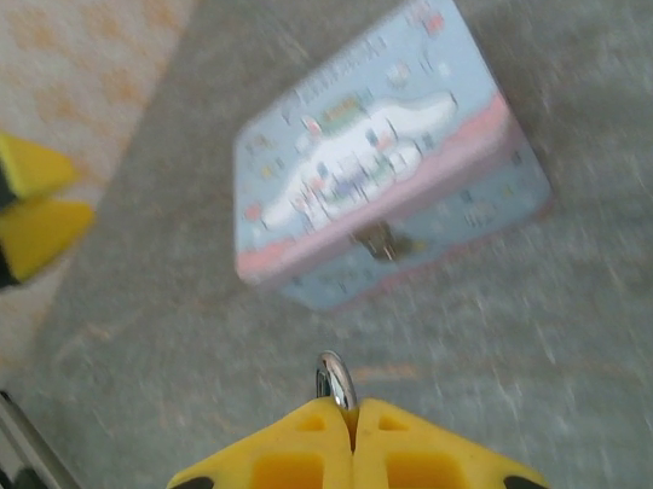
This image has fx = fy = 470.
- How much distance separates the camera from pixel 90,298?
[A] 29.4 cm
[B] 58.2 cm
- B
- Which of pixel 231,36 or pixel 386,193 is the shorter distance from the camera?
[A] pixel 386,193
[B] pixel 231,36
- A
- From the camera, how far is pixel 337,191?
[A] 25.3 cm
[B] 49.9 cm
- A
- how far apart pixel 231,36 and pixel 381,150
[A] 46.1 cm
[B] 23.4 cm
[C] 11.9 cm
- A
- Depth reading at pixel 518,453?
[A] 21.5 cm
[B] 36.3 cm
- A
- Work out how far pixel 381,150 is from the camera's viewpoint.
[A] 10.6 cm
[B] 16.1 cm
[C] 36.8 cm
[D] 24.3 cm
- D
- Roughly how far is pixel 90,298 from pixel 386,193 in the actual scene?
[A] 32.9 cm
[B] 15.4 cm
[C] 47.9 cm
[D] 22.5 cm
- C
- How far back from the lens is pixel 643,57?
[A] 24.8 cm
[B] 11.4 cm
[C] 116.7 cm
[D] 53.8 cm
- A
